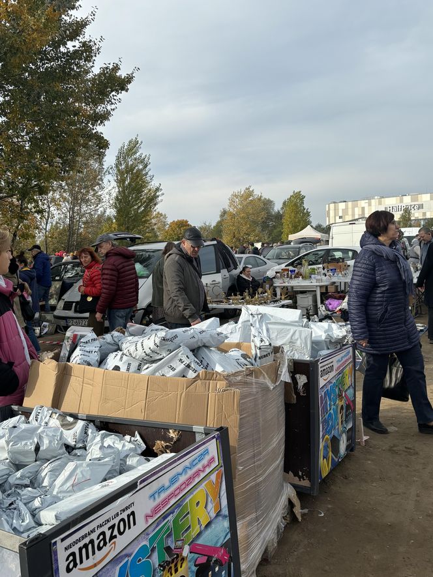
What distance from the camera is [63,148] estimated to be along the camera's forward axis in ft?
37.8

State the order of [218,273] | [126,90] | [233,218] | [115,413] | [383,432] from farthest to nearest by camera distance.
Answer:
[233,218] → [126,90] → [218,273] → [383,432] → [115,413]

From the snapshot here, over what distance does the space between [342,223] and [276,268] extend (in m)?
7.40

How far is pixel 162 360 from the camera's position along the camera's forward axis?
254 centimetres

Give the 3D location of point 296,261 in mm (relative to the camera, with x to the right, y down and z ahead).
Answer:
(2226, -745, 13195)

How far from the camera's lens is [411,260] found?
12.8 metres

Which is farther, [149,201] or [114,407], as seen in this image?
[149,201]

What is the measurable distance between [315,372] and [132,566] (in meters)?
1.92

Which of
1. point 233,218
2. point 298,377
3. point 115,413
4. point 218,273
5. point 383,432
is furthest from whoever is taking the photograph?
point 233,218

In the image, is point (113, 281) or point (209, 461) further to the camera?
point (113, 281)

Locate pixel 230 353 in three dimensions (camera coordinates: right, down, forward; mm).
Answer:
(85, 398, 2887)

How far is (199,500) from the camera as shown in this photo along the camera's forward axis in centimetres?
172

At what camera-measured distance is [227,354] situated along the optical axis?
2.87 metres

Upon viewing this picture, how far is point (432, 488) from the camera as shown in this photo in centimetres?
342

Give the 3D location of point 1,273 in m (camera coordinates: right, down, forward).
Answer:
(-1.23, -0.09, 2.71)

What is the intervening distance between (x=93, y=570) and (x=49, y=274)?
33.3 feet

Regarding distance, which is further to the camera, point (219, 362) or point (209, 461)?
point (219, 362)

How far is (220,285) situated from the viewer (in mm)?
10000

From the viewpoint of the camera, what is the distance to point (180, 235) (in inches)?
1842

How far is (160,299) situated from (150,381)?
11.5 feet

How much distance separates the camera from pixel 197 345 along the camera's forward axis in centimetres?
272

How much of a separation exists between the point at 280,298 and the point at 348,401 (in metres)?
6.25

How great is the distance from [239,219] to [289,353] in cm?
4632
